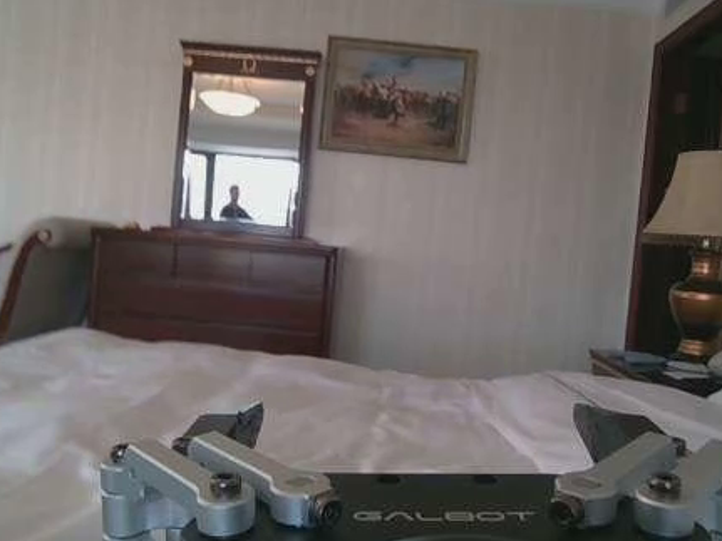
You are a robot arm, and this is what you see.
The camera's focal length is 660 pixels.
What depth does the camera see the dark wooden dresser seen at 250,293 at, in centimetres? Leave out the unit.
309.3
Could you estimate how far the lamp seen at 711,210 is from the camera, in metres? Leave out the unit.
2.136
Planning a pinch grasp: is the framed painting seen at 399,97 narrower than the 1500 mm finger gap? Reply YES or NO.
YES
